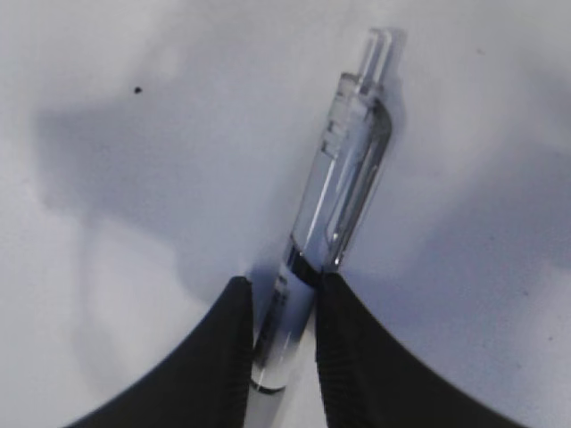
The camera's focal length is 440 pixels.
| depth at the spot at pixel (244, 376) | 9.9 centimetres. |
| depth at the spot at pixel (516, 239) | 10.3 centimetres. |
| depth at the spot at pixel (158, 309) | 12.2 centimetres. |
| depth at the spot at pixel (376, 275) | 11.0 centimetres. |
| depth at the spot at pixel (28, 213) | 12.2 centimetres. |
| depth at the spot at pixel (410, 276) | 10.9 centimetres. |
